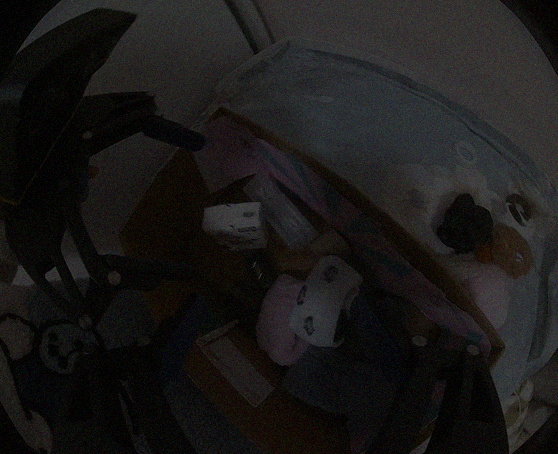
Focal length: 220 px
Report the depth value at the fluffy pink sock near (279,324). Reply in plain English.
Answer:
It's 16.3 cm away.
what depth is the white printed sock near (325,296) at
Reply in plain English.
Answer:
Maybe 14.9 cm.
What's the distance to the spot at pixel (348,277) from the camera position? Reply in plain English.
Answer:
Looks like 15.3 cm.
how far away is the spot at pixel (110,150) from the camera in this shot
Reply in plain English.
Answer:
Approximately 23.6 cm.
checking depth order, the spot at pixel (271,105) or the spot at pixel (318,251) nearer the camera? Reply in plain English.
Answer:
It looks like the spot at pixel (318,251) is nearer.
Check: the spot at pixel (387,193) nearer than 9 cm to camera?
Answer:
nope
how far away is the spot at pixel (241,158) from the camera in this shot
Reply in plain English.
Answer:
Maybe 22.8 cm.
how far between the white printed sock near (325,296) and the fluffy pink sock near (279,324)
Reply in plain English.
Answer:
About 4.6 cm, straight-line.
